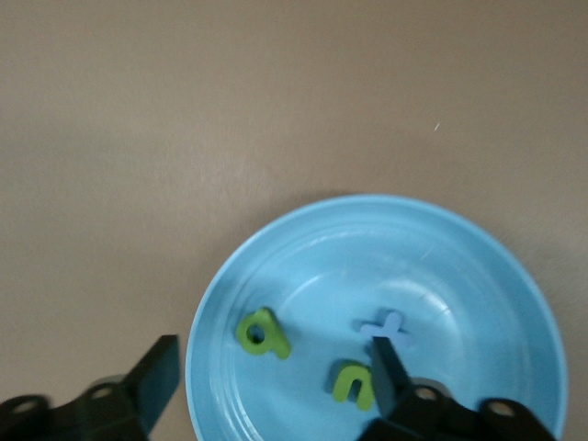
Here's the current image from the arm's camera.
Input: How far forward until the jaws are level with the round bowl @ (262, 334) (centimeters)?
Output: 4.8
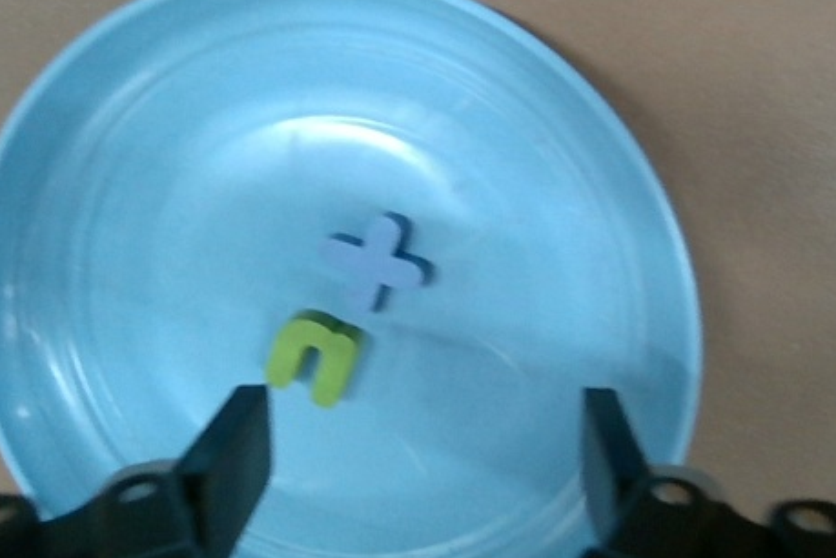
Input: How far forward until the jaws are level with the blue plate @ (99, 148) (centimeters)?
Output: 3.6
